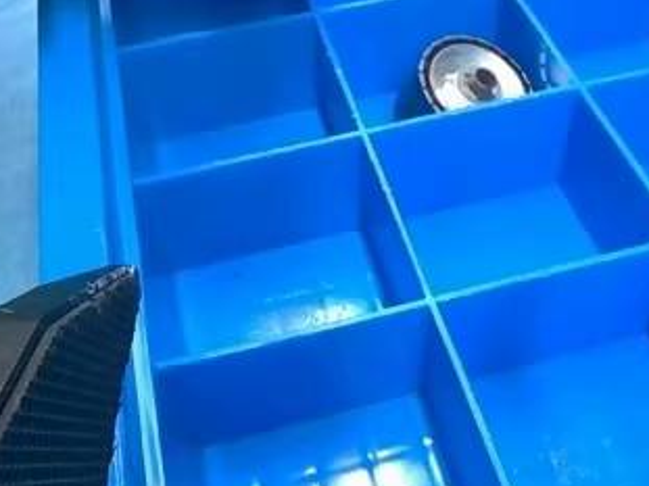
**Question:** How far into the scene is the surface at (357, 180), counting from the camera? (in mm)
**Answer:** 208 millimetres

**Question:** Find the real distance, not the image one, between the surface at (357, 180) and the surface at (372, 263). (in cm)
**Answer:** 2.3 centimetres

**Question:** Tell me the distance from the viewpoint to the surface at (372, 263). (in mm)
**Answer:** 216 millimetres

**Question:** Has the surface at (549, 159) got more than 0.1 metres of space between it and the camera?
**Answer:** yep

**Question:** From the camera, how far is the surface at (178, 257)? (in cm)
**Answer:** 21.3 centimetres

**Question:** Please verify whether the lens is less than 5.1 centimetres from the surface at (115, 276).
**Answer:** nope

